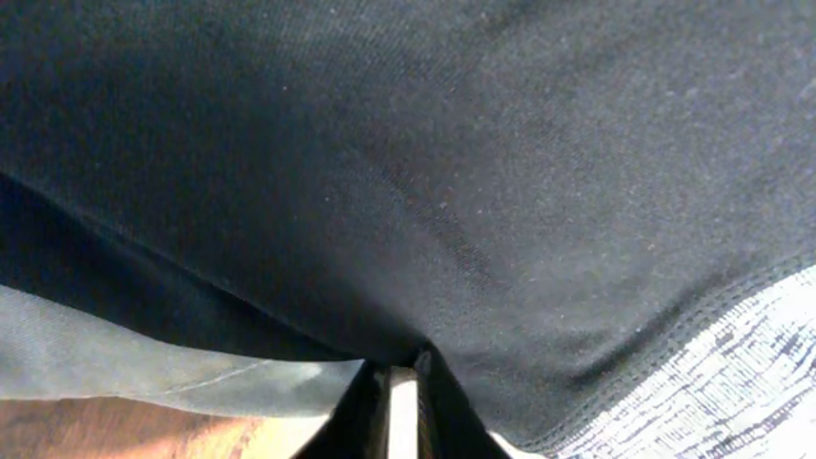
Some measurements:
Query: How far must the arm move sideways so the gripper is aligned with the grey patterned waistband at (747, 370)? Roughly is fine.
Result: From here, 73 mm to the right.
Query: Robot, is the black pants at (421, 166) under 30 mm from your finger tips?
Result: No
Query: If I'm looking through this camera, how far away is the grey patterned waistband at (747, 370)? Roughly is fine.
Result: It's 87 mm away.
